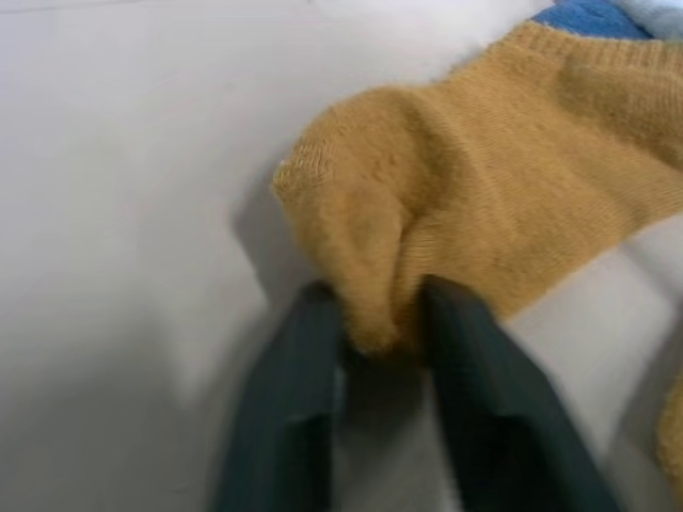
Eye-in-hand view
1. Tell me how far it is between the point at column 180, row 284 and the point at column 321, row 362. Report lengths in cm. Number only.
4.8
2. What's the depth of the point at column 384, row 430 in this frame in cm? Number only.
8.3
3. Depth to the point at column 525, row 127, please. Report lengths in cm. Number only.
13.4
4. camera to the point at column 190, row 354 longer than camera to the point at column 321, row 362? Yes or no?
yes
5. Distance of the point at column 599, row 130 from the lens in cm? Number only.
13.4
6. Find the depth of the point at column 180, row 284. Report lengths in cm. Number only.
9.8
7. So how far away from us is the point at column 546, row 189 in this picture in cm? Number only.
11.7
